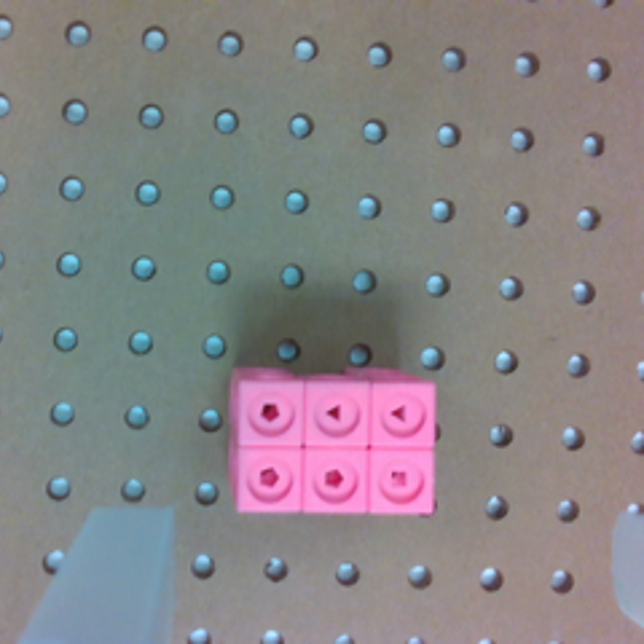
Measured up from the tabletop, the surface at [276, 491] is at 3.8 cm.
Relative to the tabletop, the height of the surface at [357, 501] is 4.1 cm.
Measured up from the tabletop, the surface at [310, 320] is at 0.0 cm.
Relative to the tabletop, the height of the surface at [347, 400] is 3.9 cm.
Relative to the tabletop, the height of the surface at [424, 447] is 4.0 cm.
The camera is 28.0 cm above the tabletop.
